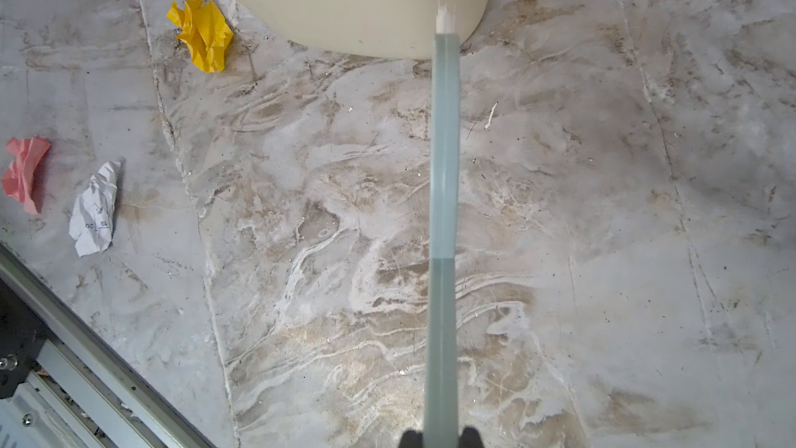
Vertical direction in the photo, the yellow paper scrap located at (200, 22) to the white scrap located at (92, 220): down.
For horizontal centring in the image, the white scrap located at (92, 220) has to move to the right.
